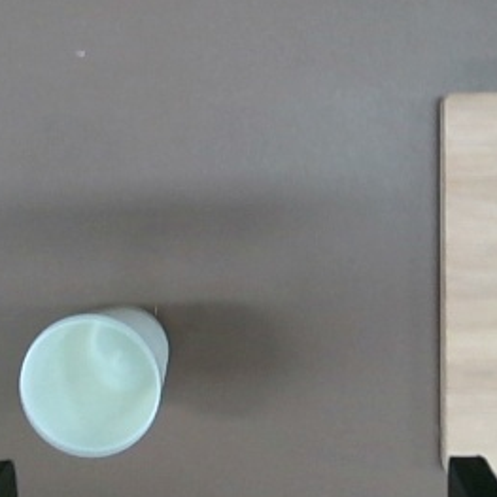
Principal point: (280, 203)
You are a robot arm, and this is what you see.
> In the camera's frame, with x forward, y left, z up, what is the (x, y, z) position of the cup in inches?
(16.6, 4.2, -3.8)
